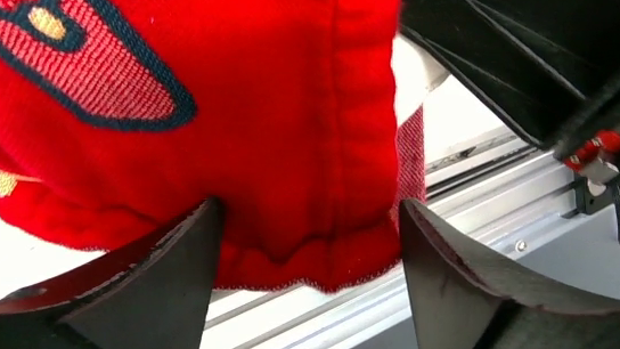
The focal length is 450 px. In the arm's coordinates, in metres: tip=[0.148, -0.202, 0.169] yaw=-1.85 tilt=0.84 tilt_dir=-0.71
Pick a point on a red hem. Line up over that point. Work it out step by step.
Red hem: pixel (306, 265)
Spot straight below the gripper: (312, 206)
Offset right in the picture ≈ -0.001 m
Offset up in the picture ≈ -0.023 m
Picture right, in the arm's axes = (cos(yaw), sin(yaw)) = (cos(-1.85), sin(-1.85)) = (-0.276, -0.961)
Picture up, in the arm's axes = (-sin(yaw), cos(yaw)) = (0.961, -0.276)
Move = offset right · picture right + offset up · picture up = -0.001 · (-0.276, -0.961) + (-0.023) · (0.961, -0.276) = (-0.022, 0.007) m
New position = tip + move = (0.148, -0.202) + (-0.022, 0.007) = (0.126, -0.195) m
Distance to move = √((-0.022)² + 0.007²) = 0.023 m
Lined up already (within 0.02 m)? 0.023 ≥ 0.02, so no
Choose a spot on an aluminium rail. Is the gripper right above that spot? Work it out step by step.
Aluminium rail: pixel (307, 338)
Spot straight below the gripper: (312, 206)
Offset right in the picture ≈ 0.061 m
Offset up in the picture ≈ -0.150 m
Picture right, in the arm's axes = (cos(yaw), sin(yaw)) = (cos(-1.85), sin(-1.85)) = (-0.276, -0.961)
Picture up, in the arm's axes = (-sin(yaw), cos(yaw)) = (0.961, -0.276)
Move = offset right · picture right + offset up · picture up = 0.061 · (-0.276, -0.961) + (-0.150) · (0.961, -0.276) = (-0.161, -0.017) m
New position = tip + move = (0.148, -0.202) + (-0.161, -0.017) = (-0.013, -0.219) m
Distance to move = √((-0.161)² + (-0.017)²) = 0.162 m
Lined up (within 0.02 m)? 0.162 ≥ 0.02, so no
